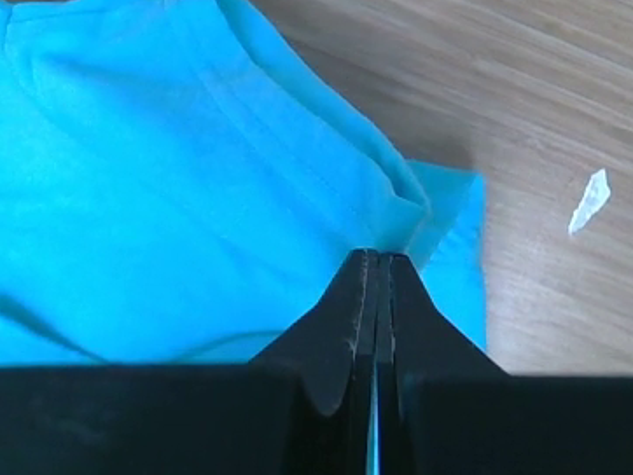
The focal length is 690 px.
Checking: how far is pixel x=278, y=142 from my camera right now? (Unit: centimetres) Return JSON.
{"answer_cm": 26.4}
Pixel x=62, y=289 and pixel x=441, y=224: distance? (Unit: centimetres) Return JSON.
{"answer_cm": 16.6}
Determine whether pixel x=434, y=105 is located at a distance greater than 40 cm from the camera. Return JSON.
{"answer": false}
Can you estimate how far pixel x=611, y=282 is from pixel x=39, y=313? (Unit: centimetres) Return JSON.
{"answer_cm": 24.7}
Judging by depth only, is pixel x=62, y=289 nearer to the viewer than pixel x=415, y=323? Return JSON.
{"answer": false}
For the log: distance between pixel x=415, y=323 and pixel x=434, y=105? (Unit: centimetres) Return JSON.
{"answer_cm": 18.9}
